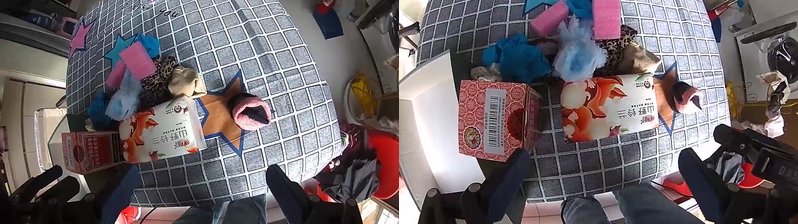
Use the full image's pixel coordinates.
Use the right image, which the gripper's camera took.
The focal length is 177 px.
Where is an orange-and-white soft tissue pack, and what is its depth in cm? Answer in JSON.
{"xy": [609, 106], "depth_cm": 25.5}
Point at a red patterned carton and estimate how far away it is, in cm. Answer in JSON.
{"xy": [496, 118], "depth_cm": 14.2}
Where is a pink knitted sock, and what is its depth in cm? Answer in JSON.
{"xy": [687, 97], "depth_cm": 29.9}
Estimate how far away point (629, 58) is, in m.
0.300
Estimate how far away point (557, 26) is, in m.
0.282
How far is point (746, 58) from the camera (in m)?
1.115
